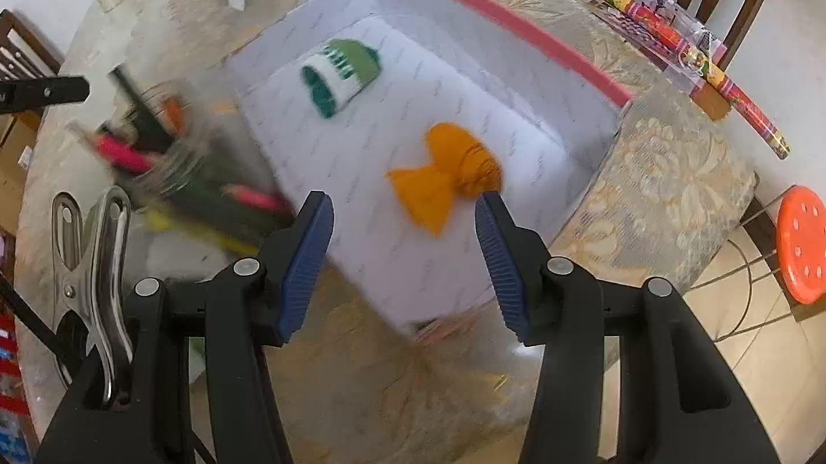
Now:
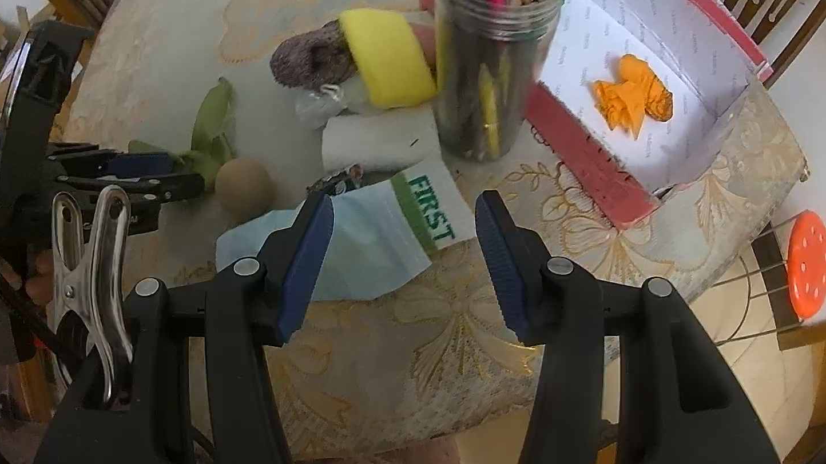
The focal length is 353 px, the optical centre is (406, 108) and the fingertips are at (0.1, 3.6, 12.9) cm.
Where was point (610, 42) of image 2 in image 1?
[438, 104]
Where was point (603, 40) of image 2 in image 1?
[428, 104]
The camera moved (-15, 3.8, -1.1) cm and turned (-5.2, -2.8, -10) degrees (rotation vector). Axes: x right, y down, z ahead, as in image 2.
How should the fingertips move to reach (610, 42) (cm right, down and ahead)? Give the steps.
In image 1: (438, 104)
Lens distortion: too large to triangulate
Estimated depth ≈ 28.7 cm
Right of the camera ≈ 19.2 cm
Down from the camera ≈ -6.2 cm
From the fingertips = (right, down, depth) - fingertips = (19.2, -6.2, 28.7) - (0.1, 3.6, 12.9) = (19.1, -9.8, 15.8) cm
If I closed now, would that point be between the fingertips? no
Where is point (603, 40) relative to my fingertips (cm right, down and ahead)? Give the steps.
In image 1: (428, 104)
Lens distortion: too large to triangulate
Estimated depth ≈ 28.9 cm
Right of the camera ≈ 18.4 cm
Down from the camera ≈ -6.3 cm
From the fingertips = (right, down, depth) - fingertips = (18.4, -6.3, 28.9) - (0.1, 3.6, 12.9) = (18.3, -9.9, 16.0) cm
If I closed now, would that point be between the fingertips? no
